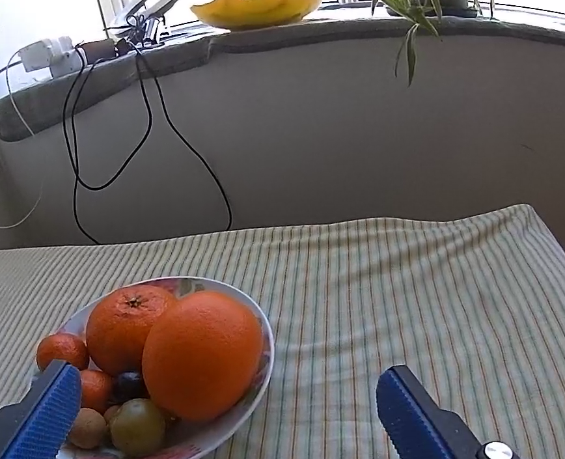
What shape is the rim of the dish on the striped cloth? The rim of the dish is round.
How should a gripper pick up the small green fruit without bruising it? Gently, with a light grip.
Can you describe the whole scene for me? A white dish holding orange, reddish, green and dark fruit-like items sits on a striped cloth. Behind it is a plain wall with dark cables hanging from a ledge, where a yellow object and a plant can also be seen. Two blue-and-dark gripper fingers reach in from the bottom of the view.
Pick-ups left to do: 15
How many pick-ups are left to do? There are 15 pick-ups left to do.
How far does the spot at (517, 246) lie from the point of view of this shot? around 0.332 m
